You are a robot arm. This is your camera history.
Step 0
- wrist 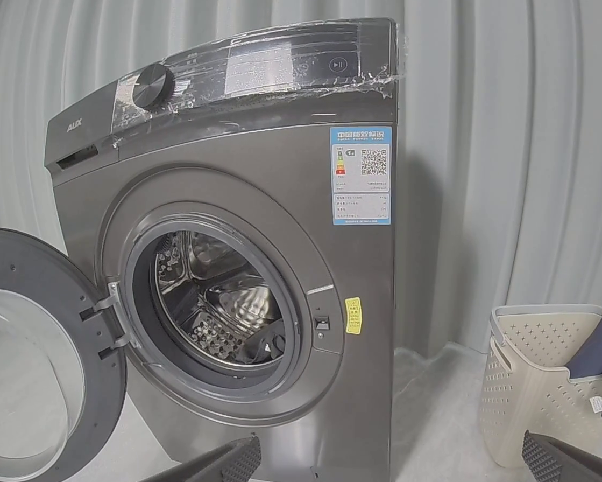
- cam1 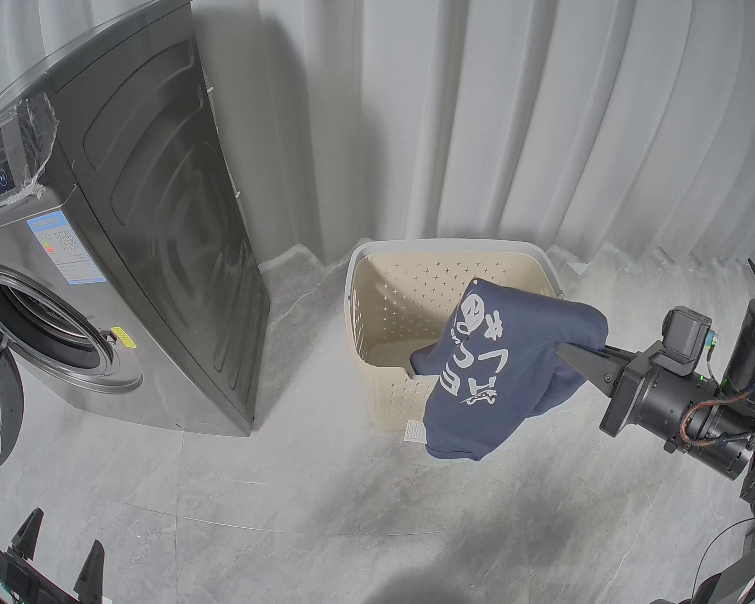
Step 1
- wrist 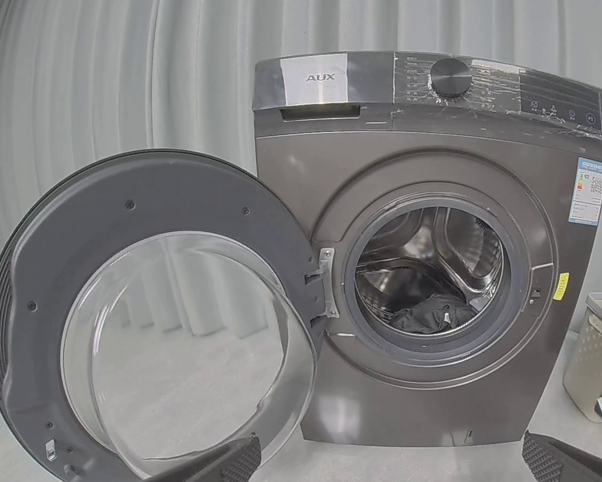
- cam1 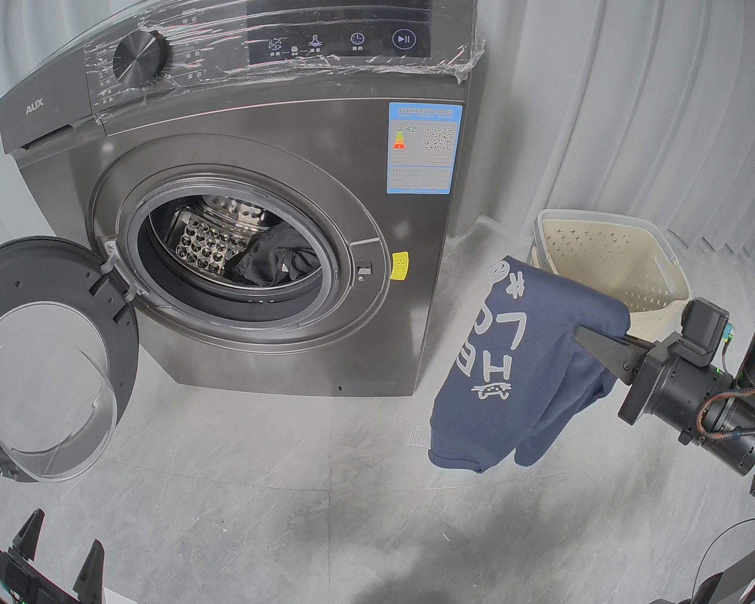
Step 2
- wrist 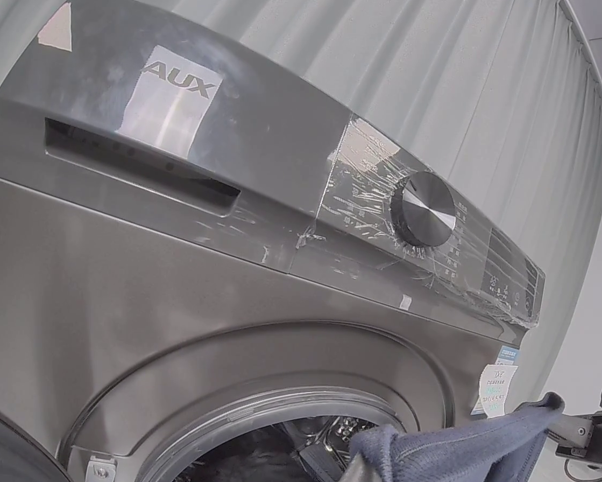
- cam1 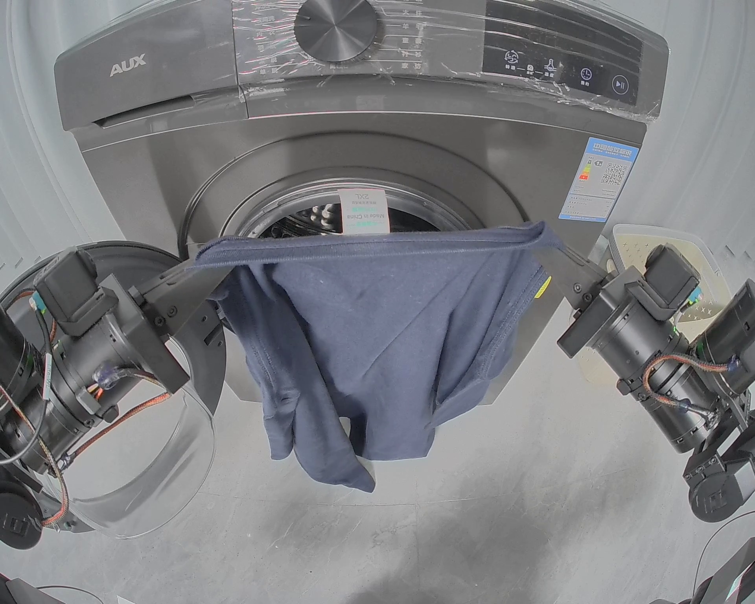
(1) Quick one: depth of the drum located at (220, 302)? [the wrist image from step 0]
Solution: Close to 80.0 cm.
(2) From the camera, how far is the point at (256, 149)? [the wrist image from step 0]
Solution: The depth is 33.4 cm.
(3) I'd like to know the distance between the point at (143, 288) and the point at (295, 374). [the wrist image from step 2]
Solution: Close to 12.6 cm.
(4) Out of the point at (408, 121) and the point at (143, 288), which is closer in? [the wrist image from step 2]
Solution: The point at (143, 288) is the nearer one.
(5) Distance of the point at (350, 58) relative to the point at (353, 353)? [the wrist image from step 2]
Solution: Roughly 80.1 cm in a straight line.
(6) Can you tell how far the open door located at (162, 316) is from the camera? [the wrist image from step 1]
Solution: About 122.4 cm from the camera.
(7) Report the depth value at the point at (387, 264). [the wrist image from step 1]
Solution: 73.9 cm, roughly.
